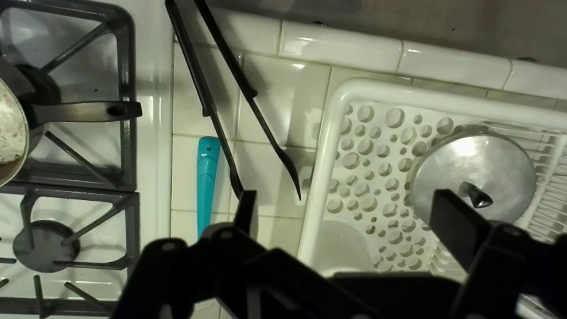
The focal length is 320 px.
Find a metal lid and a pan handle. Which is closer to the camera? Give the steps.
Metal lid: at (477, 164), depth ≈ 42.6 cm
Pan handle: at (99, 111), depth ≈ 33.6 cm
Comparison: 33.6 < 42.6
Closer: pan handle
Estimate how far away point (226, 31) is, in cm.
38.6
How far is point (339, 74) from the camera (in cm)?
41.8
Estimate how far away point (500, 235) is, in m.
0.11
